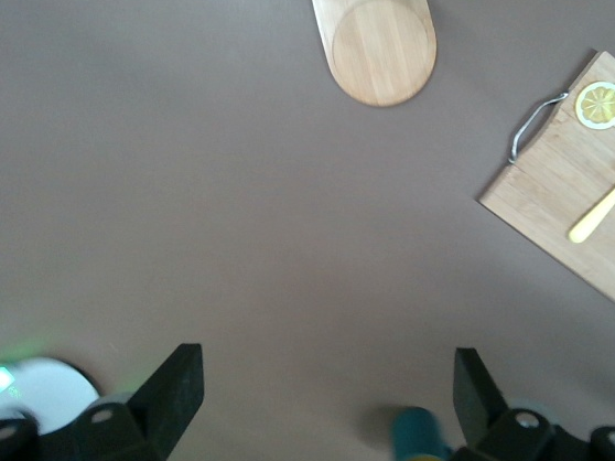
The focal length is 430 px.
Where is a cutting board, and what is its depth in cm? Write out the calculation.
Location: (370, 8)
Edges: (320, 31), (427, 4)
Size in pixels = √((427 − 320)² + (31 − 4)²) = 110 px
Real size ≈ 13.6 cm
Distance from the camera = focal length × real size / size in pixels = 430 × 13.6 / 110 = 53.2 cm
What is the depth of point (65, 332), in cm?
63.5
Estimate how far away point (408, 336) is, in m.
0.633
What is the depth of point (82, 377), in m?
0.640
